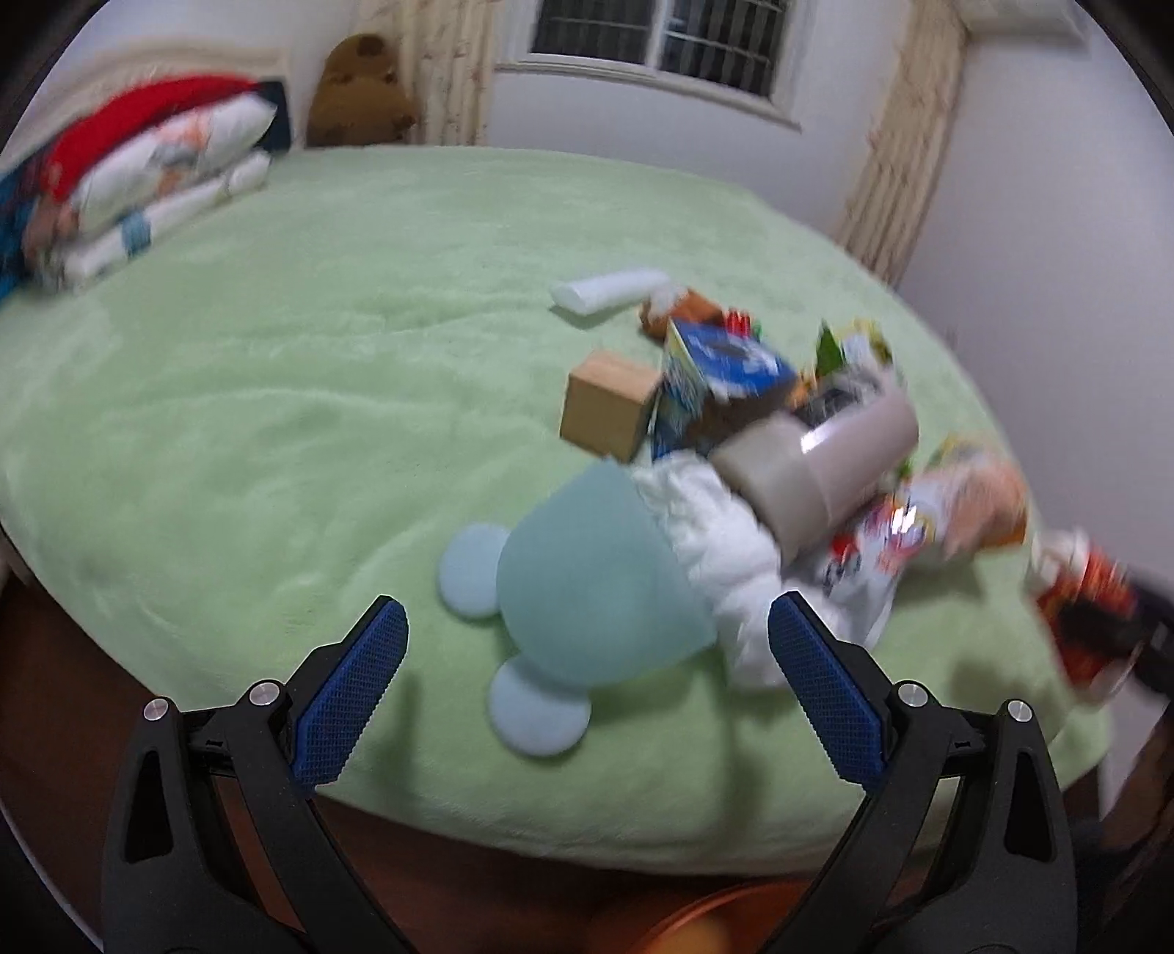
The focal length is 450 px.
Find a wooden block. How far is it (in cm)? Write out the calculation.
Location: (608, 404)
Opposite edges: (593, 454), (619, 354)
Size in pixels = sqrt((619 - 593)^2 + (454 - 354)^2) = 103 px
Real size ≈ 5.0 cm
Distance = focal length * real size / size in pixels = 450 * 5.0 / 103 = 21.8 cm
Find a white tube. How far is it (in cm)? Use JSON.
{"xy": [608, 290], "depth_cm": 31.2}
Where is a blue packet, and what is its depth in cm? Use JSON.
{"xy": [723, 362], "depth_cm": 18.7}
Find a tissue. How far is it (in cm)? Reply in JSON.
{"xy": [712, 529], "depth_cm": 13.8}
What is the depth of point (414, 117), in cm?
156.5
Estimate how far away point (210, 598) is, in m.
0.13
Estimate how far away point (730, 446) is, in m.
0.16
